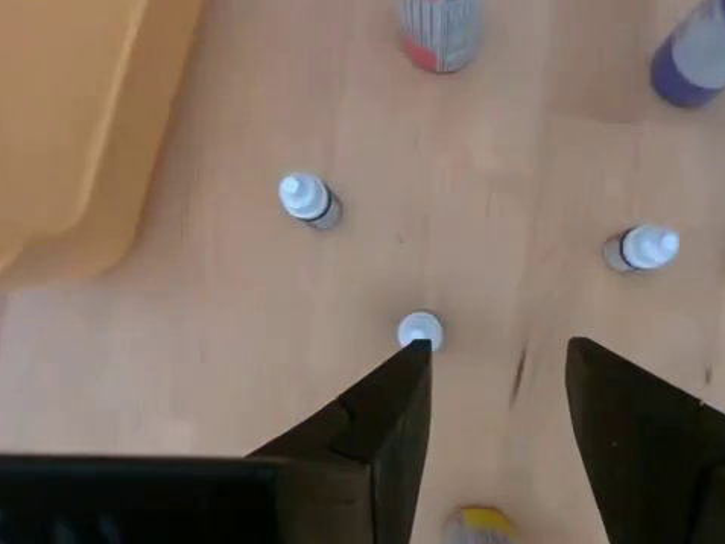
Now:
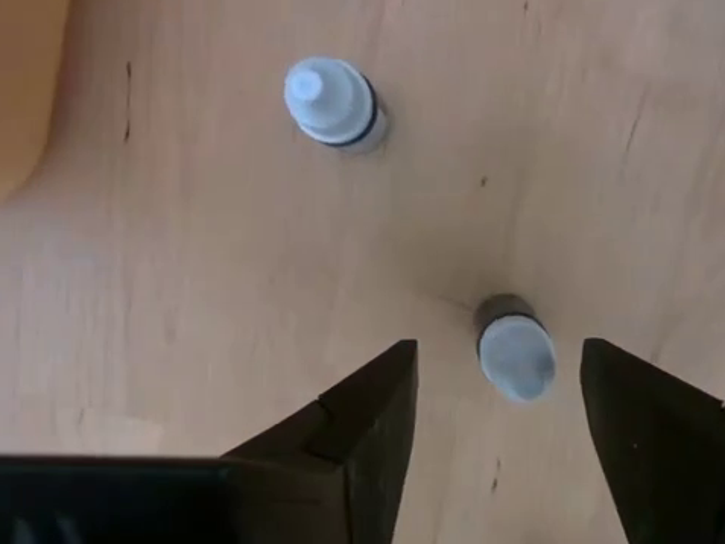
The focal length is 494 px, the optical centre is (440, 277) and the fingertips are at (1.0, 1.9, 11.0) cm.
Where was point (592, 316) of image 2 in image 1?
[477, 320]
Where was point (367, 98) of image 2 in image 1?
[323, 191]
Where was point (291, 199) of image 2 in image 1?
[282, 260]
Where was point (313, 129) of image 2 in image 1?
[294, 210]
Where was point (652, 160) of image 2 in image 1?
[501, 219]
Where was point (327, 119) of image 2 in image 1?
[301, 203]
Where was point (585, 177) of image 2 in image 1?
[463, 232]
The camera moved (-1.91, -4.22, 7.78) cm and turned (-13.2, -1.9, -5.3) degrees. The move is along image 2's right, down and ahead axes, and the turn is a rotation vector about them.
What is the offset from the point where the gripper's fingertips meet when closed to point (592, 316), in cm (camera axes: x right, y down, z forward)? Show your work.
Same point in image 1: (477, 320)
Lens distortion: small
Without the rotation = (477, 320) rotated by (13.2, 1.9, 5.3) degrees = (495, 210)
Disparity in y = 210 - 316 = -106 px
Pixels from centre = 210 - 277 = -67 px
Depth = (focal length * move down - pixels from centre * move ahead) / disparity = (494 * (-4.22) - (-67) * 7.78) / (-106) = (-2084.68 - (-521.26)) / (-106) = -1563.42 / (-106) = 14.7 cm
Right of the camera = (x - centre x) * depth / focal length = (592 - 440) * 14.7 / 494 = 4.5 cm
Down from the camera = (y - centre y) * depth / focal length = (316 - 277) * 14.7 / 494 = 1.2 cm
From the fingertips = (right, down, depth) - fingertips = (4.5, 1.2, 14.7) - (1.0, 1.9, 11.0) = (3.5, -0.7, 3.7) cm
Would closing now pinch that exact spot? no
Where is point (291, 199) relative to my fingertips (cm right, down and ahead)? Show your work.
Same point in image 1: (282, 260)
Lens distortion: small
Without the rotation = (282, 260) rotated by (13.2, 1.9, 5.3) degrees = (302, 129)
Disparity in y = 129 - 199 = -70 px
Pixels from centre = 129 - 277 = -148 px
Depth = (focal length * move down - pixels from centre * move ahead) / disparity = (494 * (-4.22) - (-148) * 7.78) / (-70) = (-2084.68 - (-1151.44)) / (-70) = -933.24 / (-70) = 13.3 cm
Right of the camera = (x - centre x) * depth / focal length = (291 - 440) * 13.3 / 494 = -4.0 cm
Down from the camera = (y - centre y) * depth / focal length = (199 - 277) * 13.3 / 494 = -2.1 cm
From the fingertips = (right, down, depth) - fingertips = (-4.0, -2.1, 13.3) - (1.0, 1.9, 11.0) = (-5.0, -4.0, 2.3) cm
Would closing now pinch that exact spot? no
